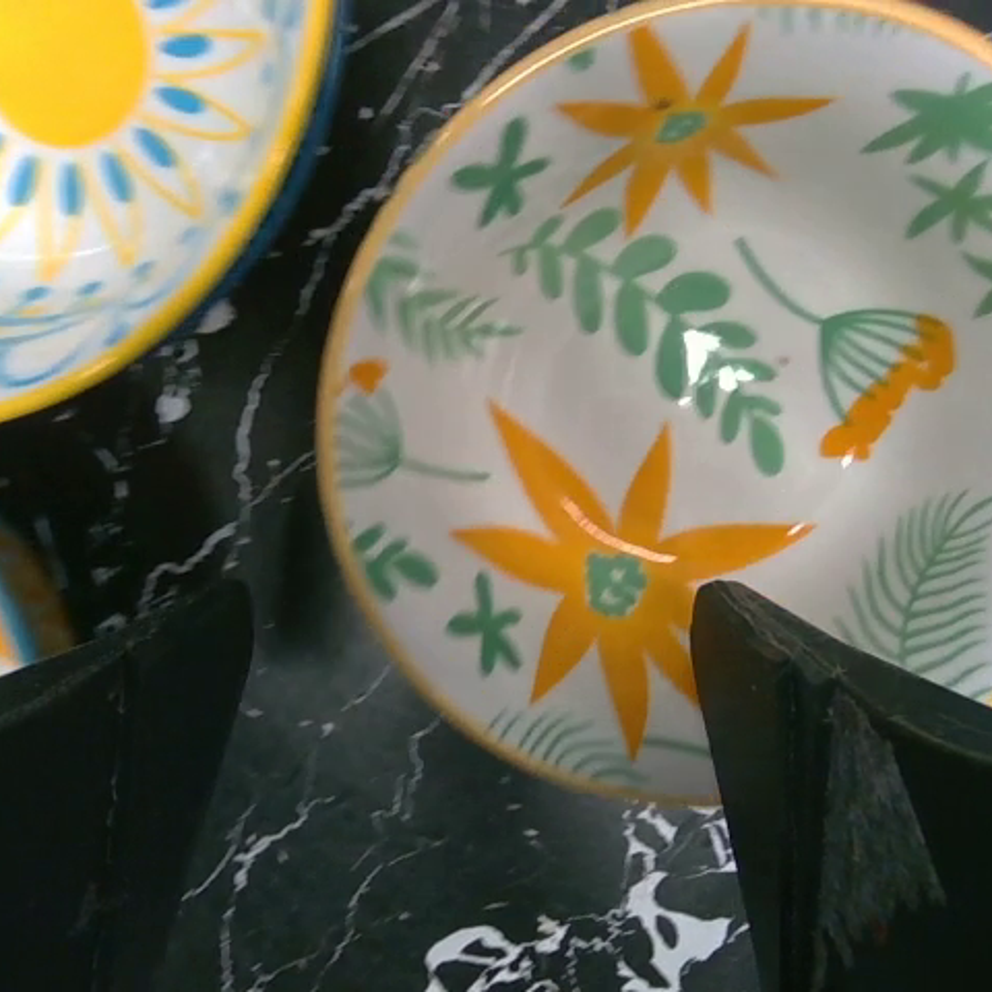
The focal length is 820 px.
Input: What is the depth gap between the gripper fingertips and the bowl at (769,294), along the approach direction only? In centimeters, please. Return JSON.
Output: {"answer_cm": 4.7}
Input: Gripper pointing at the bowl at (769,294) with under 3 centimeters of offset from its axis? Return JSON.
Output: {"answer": false}
